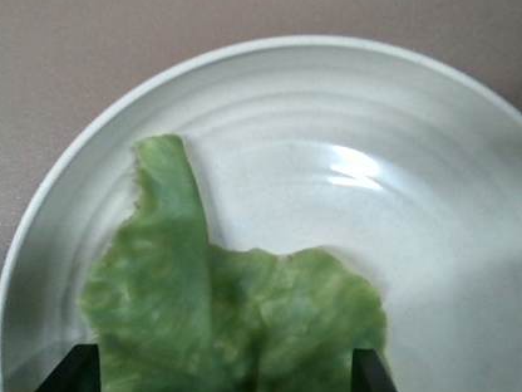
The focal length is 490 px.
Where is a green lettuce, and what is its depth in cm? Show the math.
Location: (225, 347)
Endpoints: (82, 312), (383, 312)
Span in the image = 383 - 82 = 301 px
Actual span: about 9.8 cm
Depth = focal length * actual span / span in the image = 490 * 9.8 / 301 = 16.0 cm
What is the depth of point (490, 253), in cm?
16.7
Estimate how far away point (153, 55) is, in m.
0.173
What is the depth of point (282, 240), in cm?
17.0
